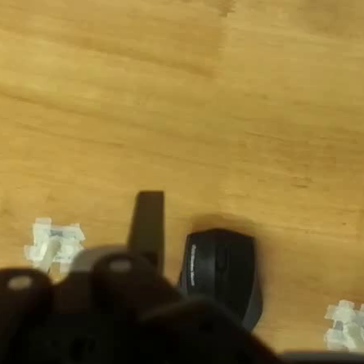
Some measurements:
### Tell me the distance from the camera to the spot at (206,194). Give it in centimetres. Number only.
47.3

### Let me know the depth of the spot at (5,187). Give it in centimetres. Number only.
47.3

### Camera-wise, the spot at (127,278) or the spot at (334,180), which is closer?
spot at (127,278)

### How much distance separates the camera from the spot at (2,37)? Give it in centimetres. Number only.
43.8

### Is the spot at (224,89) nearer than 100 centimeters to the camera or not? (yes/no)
Yes.

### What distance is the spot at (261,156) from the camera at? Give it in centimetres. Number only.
46.4

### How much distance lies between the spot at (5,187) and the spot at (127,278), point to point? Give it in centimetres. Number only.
37.9

